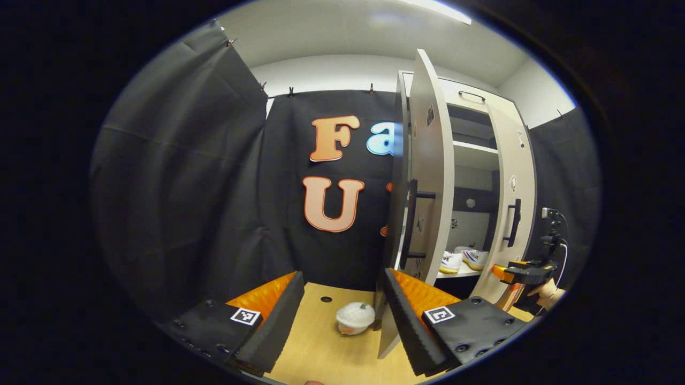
range to the spot at pixel (319, 294): 74.8 cm
nearer of the small white lidded container located at (355, 317) and the spot at pixel (432, 252): the spot at pixel (432, 252)
3D distance between the spot at pixel (319, 294) and the small white lidded container located at (355, 317): 36.8 cm
